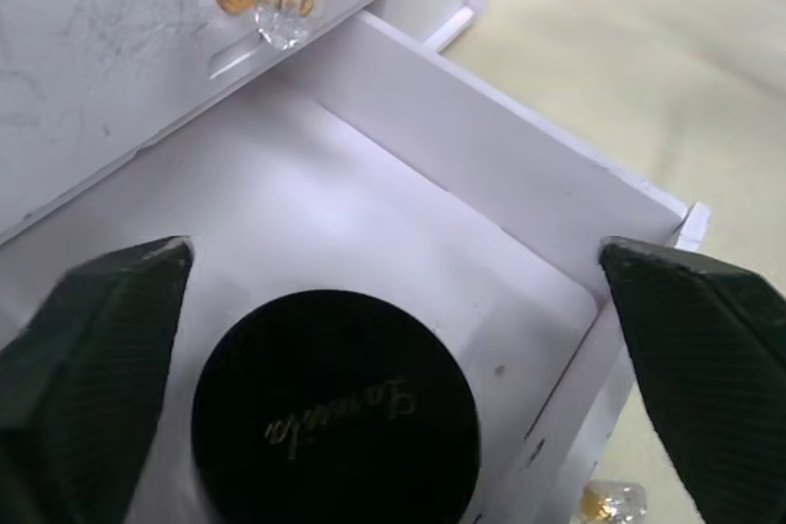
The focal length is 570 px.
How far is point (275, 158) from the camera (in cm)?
18.4
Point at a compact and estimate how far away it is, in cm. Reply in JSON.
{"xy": [336, 420], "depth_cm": 9.8}
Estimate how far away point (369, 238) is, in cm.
17.1
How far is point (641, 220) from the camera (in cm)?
14.5
